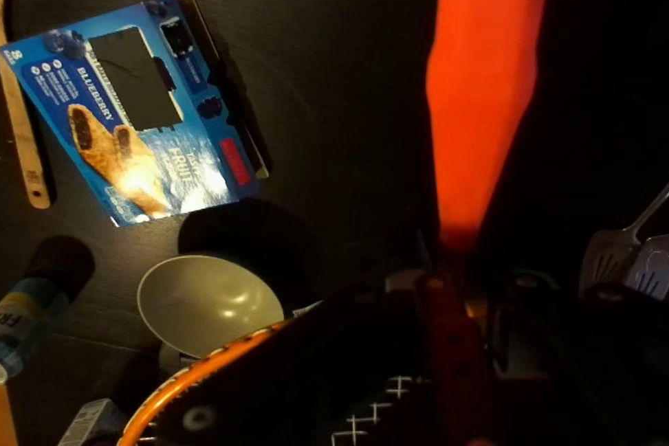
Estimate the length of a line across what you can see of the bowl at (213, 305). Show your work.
Physical size ≈ 14.9 cm
Opposite edges: (147, 327), (256, 274)
Size in the image = √((256 - 147)² + (327 - 274)²) = 121 px
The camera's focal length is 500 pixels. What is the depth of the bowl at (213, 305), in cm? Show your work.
Distance = focal length · physical size / size in the image = 500 · 14.9 / 121 = 61.6 cm
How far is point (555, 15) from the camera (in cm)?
43.6
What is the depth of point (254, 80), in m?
0.484
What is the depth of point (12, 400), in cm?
80.4
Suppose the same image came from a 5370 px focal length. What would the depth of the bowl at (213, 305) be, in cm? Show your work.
Distance = focal length · physical size / size in the image = 5370 · 14.9 / 121 = 661.3 cm
